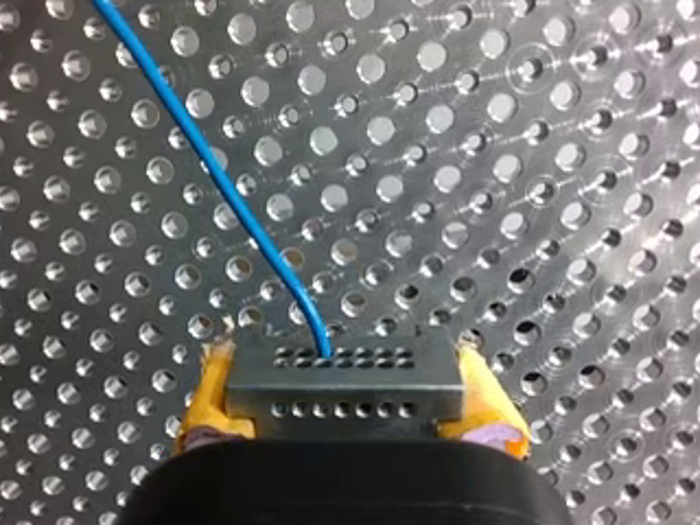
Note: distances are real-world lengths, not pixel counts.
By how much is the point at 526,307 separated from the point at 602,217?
0.131ft

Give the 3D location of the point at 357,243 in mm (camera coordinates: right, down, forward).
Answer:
(3, -7, 237)

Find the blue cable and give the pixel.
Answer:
[228, 187]

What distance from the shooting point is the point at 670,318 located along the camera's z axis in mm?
235

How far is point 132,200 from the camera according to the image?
239 mm

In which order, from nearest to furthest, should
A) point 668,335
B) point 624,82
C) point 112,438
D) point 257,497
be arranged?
point 257,497 < point 624,82 < point 668,335 < point 112,438

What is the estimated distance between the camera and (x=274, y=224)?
23.7cm

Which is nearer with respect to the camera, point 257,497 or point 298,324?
point 257,497

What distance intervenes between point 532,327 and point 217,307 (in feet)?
0.384

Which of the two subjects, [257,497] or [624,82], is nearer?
[257,497]

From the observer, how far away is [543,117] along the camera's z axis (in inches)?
8.70

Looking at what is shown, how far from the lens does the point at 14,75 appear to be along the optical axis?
0.232 meters

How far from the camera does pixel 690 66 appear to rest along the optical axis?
21.4 centimetres

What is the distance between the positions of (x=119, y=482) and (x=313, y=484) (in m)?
0.222

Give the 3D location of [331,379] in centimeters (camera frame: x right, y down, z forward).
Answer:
(-0.3, 2.0, 11.3)

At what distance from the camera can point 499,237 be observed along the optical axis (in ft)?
0.762

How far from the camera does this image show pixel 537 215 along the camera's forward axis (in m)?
0.229

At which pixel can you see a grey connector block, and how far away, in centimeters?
[344,399], 11.2 centimeters

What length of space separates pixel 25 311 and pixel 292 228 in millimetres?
111
